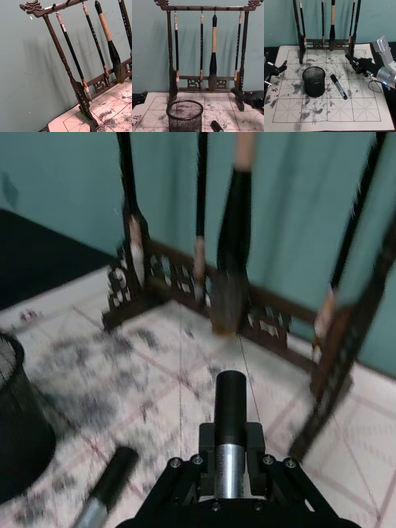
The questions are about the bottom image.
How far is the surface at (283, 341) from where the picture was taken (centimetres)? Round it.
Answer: About 27 centimeters.
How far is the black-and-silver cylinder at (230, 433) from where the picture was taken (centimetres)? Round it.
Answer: About 16 centimeters.
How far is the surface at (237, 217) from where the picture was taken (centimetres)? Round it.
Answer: About 23 centimeters.
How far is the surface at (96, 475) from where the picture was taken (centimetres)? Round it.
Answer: About 23 centimeters.
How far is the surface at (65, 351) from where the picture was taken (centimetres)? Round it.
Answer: About 32 centimeters.
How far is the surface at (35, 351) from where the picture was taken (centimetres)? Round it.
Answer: About 32 centimeters.
